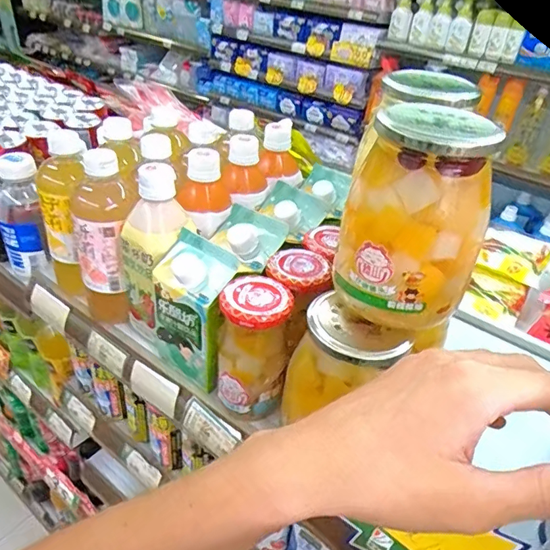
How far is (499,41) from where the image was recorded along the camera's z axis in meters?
1.66

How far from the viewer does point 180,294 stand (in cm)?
40.8

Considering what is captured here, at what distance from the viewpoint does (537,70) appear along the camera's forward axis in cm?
163.8

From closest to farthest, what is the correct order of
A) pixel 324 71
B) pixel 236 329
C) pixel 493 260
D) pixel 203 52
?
pixel 236 329, pixel 493 260, pixel 324 71, pixel 203 52

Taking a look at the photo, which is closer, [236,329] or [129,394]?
[236,329]

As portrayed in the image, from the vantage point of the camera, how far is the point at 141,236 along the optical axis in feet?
1.42

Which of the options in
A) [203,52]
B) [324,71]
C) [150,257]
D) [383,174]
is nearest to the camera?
[383,174]

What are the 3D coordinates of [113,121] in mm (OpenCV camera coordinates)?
(-185, -176, 547)

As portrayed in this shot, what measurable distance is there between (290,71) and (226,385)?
2.06 metres

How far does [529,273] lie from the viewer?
0.67m

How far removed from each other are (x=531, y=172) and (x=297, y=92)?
42.23 inches

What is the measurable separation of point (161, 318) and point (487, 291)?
17.98 inches

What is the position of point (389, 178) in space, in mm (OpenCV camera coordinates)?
(72, -61, 301)

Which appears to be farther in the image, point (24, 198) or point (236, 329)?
point (24, 198)

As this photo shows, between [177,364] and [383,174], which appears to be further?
[177,364]

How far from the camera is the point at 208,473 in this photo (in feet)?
0.78

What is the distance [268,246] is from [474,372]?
0.28 m

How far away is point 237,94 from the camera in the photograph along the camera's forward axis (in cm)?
246.2

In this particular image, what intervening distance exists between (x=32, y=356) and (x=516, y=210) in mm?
1862

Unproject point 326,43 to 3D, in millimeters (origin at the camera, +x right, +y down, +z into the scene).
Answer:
(218, -980, 2023)

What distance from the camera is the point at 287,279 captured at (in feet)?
1.33

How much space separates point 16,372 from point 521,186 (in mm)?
1906

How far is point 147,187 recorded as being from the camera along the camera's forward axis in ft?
1.38
